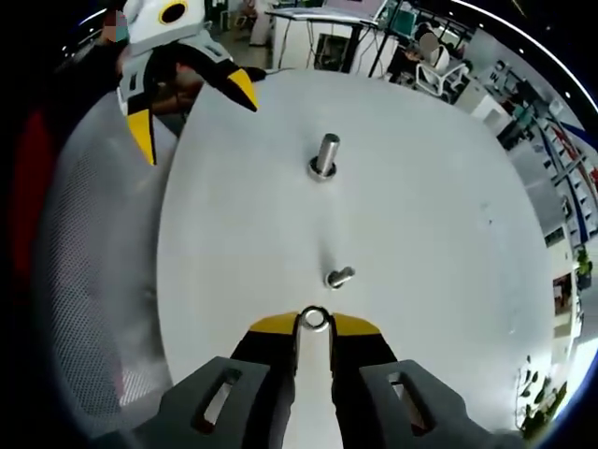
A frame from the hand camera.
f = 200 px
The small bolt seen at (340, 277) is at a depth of 16.3 cm.
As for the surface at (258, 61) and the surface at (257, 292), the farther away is the surface at (258, 61).
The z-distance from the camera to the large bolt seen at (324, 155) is 21.4 cm.
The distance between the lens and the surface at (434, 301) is 21.2 cm.
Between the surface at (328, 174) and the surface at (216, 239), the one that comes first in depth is the surface at (216, 239).
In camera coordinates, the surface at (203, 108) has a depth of 29.5 cm.
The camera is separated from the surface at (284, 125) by 29.1 cm.
